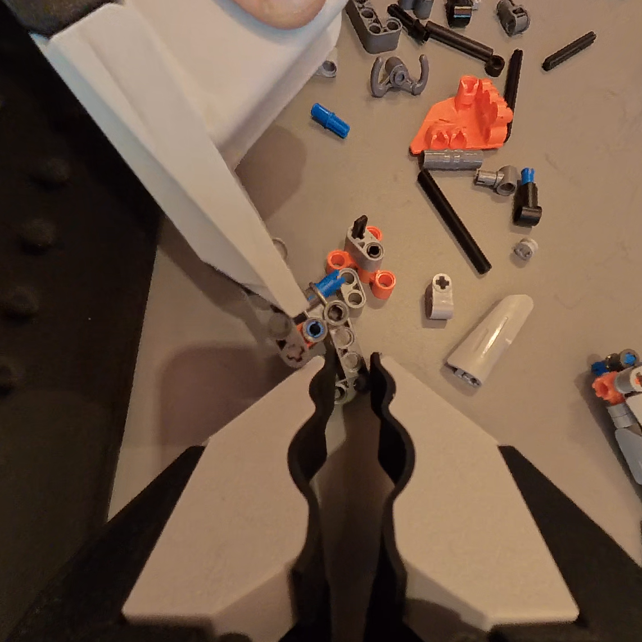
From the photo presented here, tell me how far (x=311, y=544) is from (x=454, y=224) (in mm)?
141

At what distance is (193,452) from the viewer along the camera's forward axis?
9.1 centimetres

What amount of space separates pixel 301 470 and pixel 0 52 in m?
0.170

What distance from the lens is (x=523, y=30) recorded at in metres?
0.223

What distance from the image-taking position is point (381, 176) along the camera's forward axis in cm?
19.0

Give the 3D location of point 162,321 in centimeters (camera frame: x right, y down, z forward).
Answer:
(-5.3, 0.2, 16.0)

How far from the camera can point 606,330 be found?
16.8 cm

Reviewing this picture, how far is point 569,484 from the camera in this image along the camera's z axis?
143 millimetres

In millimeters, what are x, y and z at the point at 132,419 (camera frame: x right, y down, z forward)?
(-60, 33, 146)

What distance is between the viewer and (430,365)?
0.159m

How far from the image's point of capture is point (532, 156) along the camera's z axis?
0.199m

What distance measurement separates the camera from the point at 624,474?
14.5 cm

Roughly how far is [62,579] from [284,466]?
3.9cm

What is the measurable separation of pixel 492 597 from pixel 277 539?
3.4 cm
